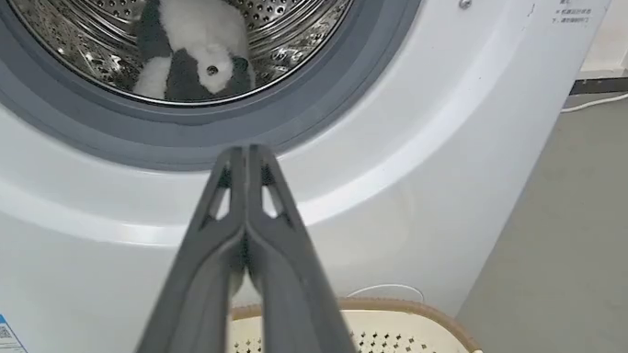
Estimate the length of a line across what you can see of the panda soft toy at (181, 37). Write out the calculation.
Real span ≈ 14.4 cm
Edge pixels: (136, 37), (246, 39)
Span in pixels = sqrt((246 - 136)^2 + (39 - 37)^2) = 110 px
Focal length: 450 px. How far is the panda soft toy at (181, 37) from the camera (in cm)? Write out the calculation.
Distance from the camera = focal length * real span / span in pixels = 450 * 14.4 / 110 = 58.9 cm
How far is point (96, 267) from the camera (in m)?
0.438
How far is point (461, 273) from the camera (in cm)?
49.1
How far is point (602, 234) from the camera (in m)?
0.716
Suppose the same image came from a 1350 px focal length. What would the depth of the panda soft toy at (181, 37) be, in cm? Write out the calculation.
Distance from the camera = focal length * real span / span in pixels = 1350 * 14.4 / 110 = 176.7 cm
